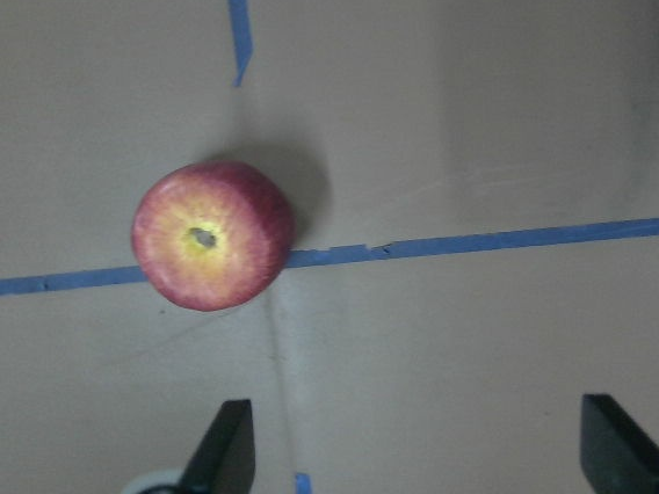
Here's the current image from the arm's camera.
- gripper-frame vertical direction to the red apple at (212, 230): Up.
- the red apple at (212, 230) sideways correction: 9 cm left.
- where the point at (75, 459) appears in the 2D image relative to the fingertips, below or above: Below.
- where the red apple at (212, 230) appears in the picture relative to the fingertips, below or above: Above.
